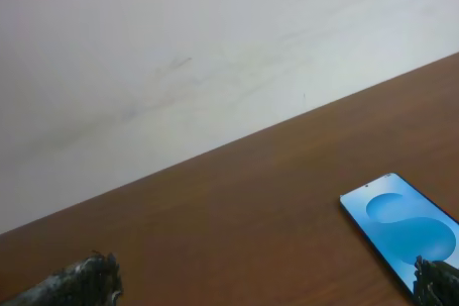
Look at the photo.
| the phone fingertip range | 25cm |
